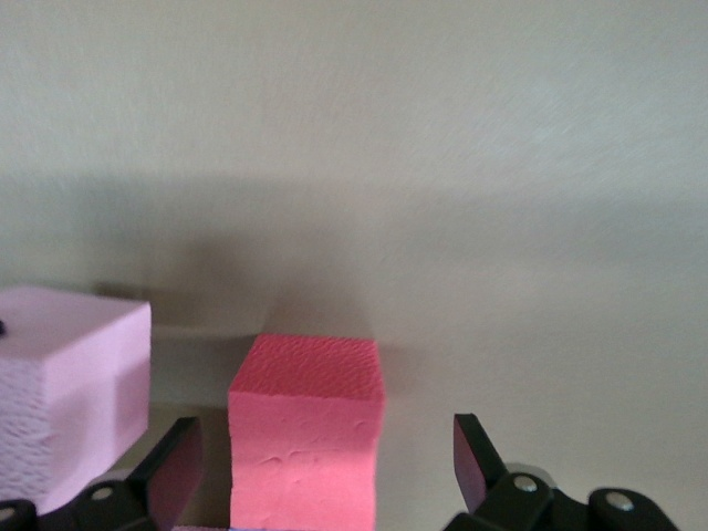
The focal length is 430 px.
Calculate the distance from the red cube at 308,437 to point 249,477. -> Around 30 mm, point to point.
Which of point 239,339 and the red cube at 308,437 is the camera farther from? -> Point 239,339.
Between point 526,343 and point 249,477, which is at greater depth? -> That would be point 526,343.
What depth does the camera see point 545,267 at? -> Point 545,267 sits about 215 mm away.
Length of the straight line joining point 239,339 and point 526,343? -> Looks like 149 mm.
